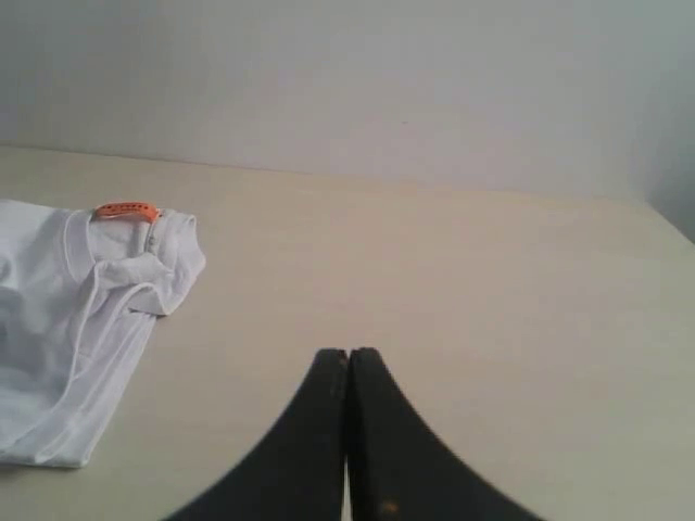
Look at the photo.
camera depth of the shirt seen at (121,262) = 378 millimetres
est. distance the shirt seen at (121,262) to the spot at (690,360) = 433 millimetres
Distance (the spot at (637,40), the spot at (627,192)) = 199 millimetres
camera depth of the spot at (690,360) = 417 millimetres
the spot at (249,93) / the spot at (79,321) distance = 371 millimetres
